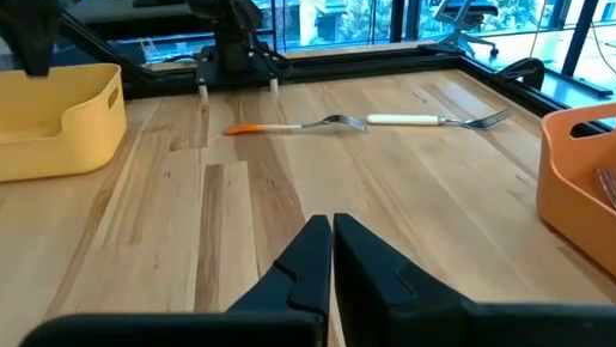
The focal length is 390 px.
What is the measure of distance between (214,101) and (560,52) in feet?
11.97

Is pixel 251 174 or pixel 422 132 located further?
pixel 422 132

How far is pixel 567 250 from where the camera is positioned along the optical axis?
0.978 feet

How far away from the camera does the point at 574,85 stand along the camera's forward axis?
2.86 meters

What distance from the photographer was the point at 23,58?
366 mm

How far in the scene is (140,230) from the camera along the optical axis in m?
0.32

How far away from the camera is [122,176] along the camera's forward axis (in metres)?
0.40

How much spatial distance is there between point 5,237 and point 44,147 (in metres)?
0.09

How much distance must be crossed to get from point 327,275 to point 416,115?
46.6cm

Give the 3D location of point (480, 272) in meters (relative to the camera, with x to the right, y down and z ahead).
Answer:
(0.123, 0.071, 0.282)

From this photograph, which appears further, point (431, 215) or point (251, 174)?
point (251, 174)

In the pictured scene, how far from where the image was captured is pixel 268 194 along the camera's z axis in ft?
1.20

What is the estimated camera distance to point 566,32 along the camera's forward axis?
3.53 metres

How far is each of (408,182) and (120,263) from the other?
263mm

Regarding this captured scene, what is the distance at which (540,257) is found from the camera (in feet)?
0.96

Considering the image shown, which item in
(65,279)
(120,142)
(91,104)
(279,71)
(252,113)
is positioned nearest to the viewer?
(65,279)

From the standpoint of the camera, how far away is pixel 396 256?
78 mm

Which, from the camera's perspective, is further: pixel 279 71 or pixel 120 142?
pixel 279 71

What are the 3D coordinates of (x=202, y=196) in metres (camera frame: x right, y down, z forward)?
(-0.099, 0.022, 0.363)

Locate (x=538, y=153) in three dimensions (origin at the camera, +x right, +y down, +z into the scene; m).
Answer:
(0.244, -0.021, 0.417)

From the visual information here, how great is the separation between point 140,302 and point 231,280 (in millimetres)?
63

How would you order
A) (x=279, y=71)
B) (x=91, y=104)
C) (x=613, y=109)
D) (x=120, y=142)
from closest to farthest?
(x=613, y=109) → (x=91, y=104) → (x=120, y=142) → (x=279, y=71)

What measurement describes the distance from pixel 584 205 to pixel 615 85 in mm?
3287
